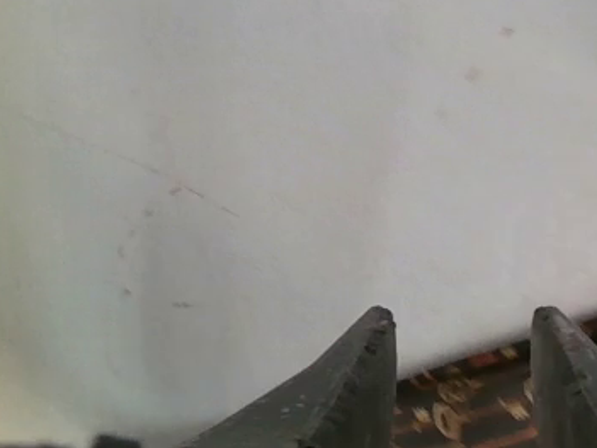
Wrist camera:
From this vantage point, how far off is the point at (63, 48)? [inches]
The point at (63, 48) sits about 11 inches away.

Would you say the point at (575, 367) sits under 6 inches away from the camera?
Yes

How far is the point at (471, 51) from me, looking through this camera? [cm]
It's roughly 19 centimetres from the lens.

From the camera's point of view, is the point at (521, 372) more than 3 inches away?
Yes

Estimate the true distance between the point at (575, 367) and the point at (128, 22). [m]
0.21 metres

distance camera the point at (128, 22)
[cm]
Roughly 27 centimetres.

